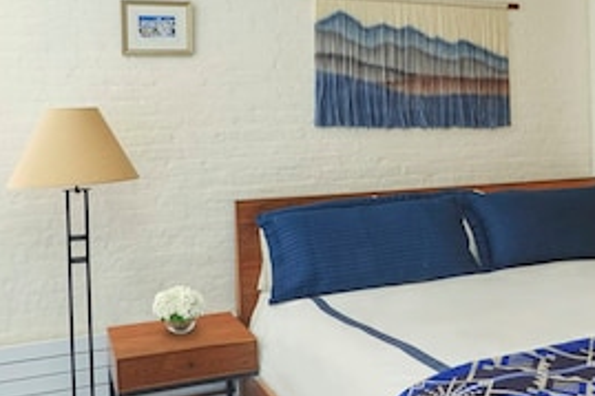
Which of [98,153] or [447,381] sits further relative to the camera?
[98,153]

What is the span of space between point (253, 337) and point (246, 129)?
1.00 m

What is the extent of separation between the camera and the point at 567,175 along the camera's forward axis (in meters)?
4.28

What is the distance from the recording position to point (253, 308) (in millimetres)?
3628

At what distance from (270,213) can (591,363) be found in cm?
179

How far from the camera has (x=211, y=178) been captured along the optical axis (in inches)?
145

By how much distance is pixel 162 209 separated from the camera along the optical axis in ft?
11.9

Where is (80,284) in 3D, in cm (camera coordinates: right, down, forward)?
(-87, 36, 354)

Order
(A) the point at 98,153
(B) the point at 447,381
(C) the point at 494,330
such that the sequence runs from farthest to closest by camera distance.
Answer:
(A) the point at 98,153 > (C) the point at 494,330 > (B) the point at 447,381

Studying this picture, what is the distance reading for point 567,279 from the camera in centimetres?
317

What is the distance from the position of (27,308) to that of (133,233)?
1.65 feet

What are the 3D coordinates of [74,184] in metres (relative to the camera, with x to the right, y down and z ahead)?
(-0.77, -0.05, 3.04)

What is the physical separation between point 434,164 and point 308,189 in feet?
2.20

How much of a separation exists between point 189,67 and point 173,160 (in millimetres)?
407

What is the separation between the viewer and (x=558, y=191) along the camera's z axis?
377cm

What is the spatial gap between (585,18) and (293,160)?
1.85m

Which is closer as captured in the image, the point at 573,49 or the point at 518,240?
the point at 518,240

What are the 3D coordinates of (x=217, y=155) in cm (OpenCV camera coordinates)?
(-34, -18, 369)

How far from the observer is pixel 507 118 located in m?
4.11

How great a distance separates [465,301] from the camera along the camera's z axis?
2.92 meters

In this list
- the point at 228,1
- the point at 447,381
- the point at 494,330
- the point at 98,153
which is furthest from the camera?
the point at 228,1

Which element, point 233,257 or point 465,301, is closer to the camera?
point 465,301
